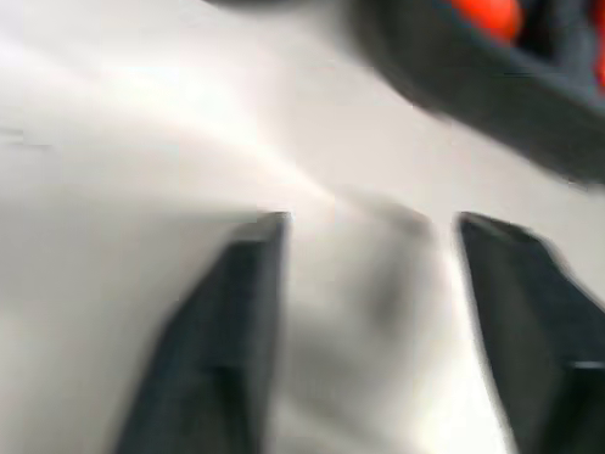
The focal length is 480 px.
Q1. For this image, determine the depth of point (87,66). Round it. Say it as you would aloud.
A1. four inches

Q2. Relative to the camera, is point (511,273) nearer than point (281,180)? Write 1 for yes and 0 for no.
A2. 1

Q3. Give me the depth of point (493,169). Round it. Say it as you would aloud.
A3. five inches

Q4. How much distance lies between point (87,66) and point (359,323), point to point? Round it. Say it as you would aloud.
A4. three inches

Q5. From the camera's point of view, which is nearer: point (497,229) or point (353,110)?
A5. point (497,229)

Q6. From the camera, how far is point (359,323)? Round it. Say it as you would aloud.
A6. four inches

Q7. how far is it point (353,110) to point (281,180)
Round it. Say it as you would aloud.
A7. one inch

